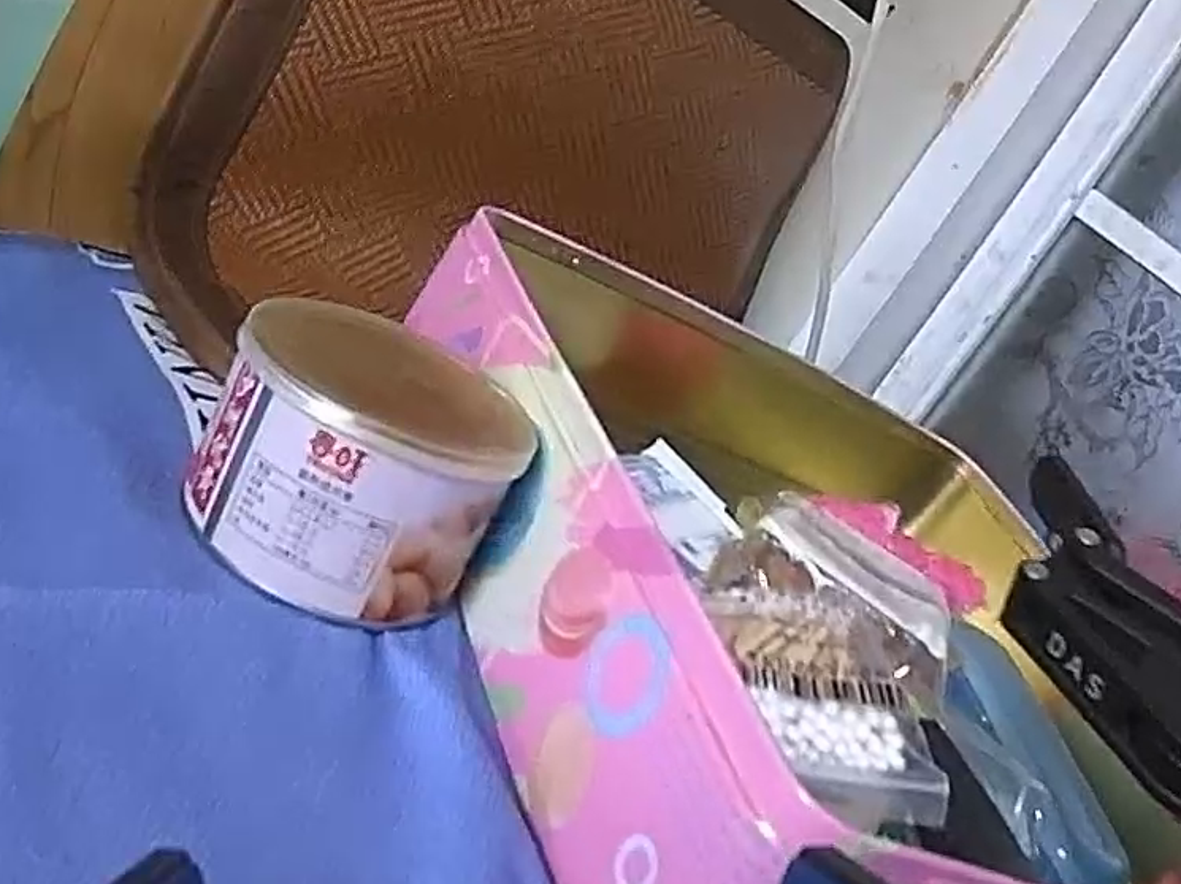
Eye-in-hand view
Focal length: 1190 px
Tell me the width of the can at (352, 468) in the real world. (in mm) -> 74 millimetres
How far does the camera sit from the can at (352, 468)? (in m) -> 0.284 metres
